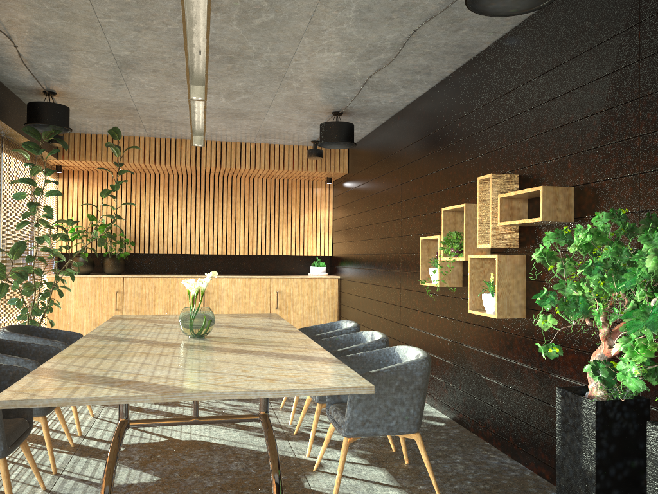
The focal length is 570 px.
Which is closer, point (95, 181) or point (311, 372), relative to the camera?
point (311, 372)

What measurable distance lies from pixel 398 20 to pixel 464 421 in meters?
3.63

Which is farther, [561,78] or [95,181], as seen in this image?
[95,181]

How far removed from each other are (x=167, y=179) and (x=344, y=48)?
5.94 meters

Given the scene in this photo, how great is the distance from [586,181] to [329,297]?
685cm

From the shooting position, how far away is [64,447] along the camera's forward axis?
15.5 ft

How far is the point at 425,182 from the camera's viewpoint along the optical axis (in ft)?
21.1

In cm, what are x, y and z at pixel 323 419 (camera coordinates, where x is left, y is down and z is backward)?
(5, 170, -564)

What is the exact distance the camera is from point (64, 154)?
882 cm

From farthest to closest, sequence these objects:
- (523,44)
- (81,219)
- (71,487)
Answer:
(81,219) → (523,44) → (71,487)

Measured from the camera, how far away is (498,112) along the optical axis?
4.87 meters

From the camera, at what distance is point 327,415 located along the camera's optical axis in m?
4.19

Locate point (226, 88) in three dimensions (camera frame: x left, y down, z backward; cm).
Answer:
(116, -179, -644)

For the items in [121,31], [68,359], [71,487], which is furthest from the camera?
[121,31]

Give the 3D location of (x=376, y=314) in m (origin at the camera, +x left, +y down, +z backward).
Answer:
(-0.68, 0.97, -8.15)

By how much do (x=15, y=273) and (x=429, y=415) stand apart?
16.1ft

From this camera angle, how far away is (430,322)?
246 inches

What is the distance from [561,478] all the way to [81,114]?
7211 millimetres

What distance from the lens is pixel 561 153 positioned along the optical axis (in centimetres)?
401

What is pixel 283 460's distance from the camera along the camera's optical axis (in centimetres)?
448

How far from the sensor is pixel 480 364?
16.7 feet

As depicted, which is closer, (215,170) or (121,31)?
(121,31)

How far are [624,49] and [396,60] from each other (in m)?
2.42
